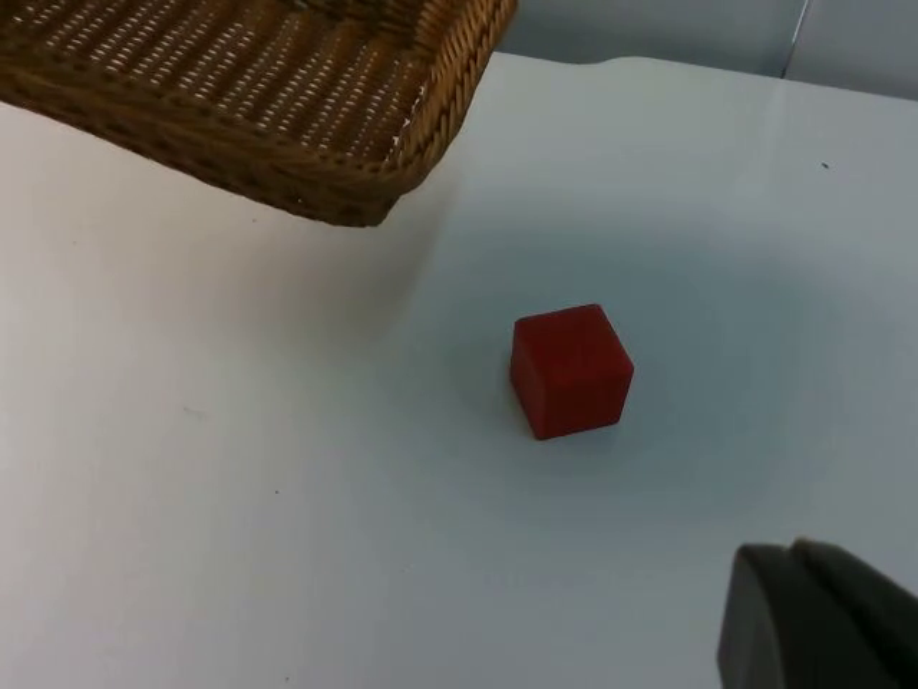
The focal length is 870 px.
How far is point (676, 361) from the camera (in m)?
0.525
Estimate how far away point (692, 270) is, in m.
0.578
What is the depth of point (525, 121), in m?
0.687
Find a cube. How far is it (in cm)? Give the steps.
Location: (573, 371)
Edges: (558, 310), (584, 430)
Apparent size = √((584 − 558)² + (430 − 310)²) = 123 px
Physical size ≈ 6.8 cm
Distance from the camera = focal length × physical size / apparent size = 870 × 6.8 / 123 = 48.1 cm
